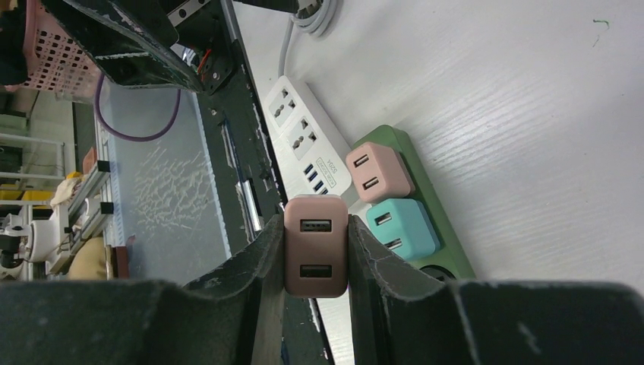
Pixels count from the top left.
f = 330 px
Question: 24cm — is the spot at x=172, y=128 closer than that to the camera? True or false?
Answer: false

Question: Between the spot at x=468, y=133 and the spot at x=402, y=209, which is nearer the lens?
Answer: spot at x=402, y=209

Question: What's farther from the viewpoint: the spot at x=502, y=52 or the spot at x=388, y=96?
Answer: spot at x=388, y=96

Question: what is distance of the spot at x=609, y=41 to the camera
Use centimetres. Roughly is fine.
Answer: 21

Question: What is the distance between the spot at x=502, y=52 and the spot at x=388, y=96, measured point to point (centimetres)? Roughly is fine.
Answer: 10

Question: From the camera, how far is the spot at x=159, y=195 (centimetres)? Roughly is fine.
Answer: 59

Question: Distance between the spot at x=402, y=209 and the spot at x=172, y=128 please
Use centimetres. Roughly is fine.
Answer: 50

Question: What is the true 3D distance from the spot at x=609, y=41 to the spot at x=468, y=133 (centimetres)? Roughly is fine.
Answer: 10

